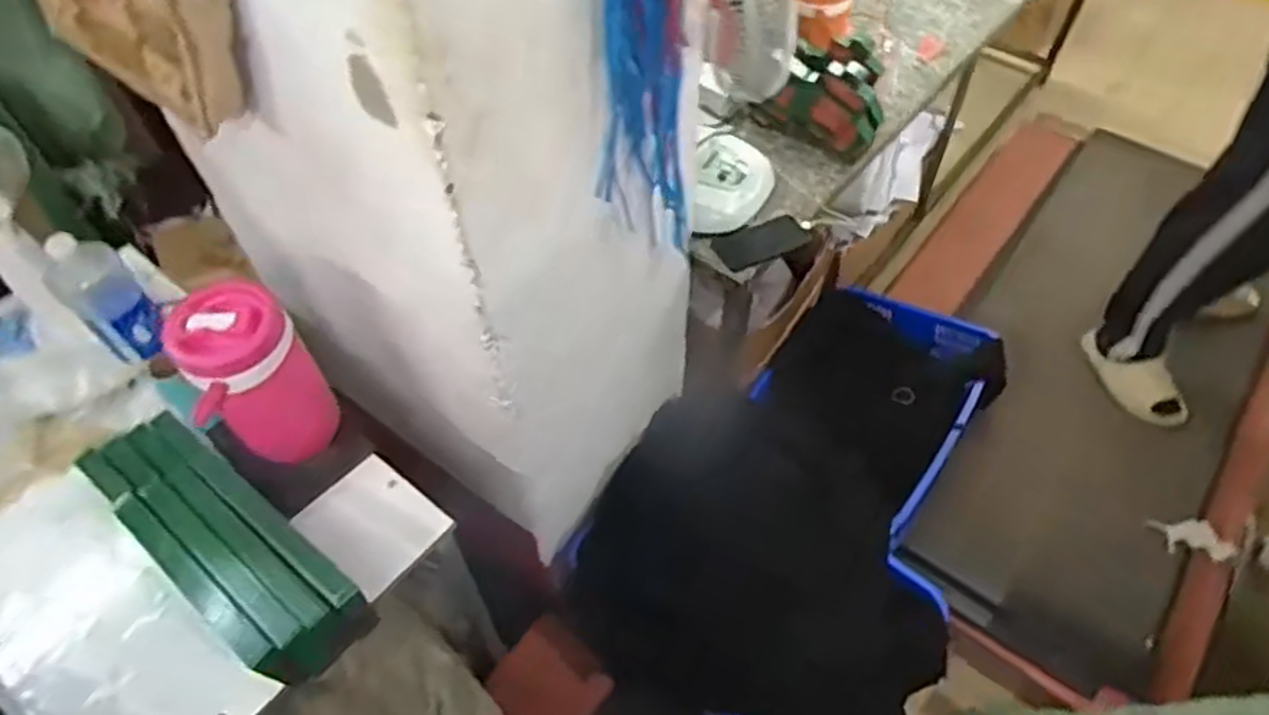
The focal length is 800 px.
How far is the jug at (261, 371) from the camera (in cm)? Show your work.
Opposite edges: (196, 288), (297, 463)
Physical size ≈ 26.8 cm
Size in the image = √((297 − 196)² + (463 − 288)²) = 202 px
Depth = focal length × physical size / size in the image = 800 × 26.8 / 202 = 106.1 cm
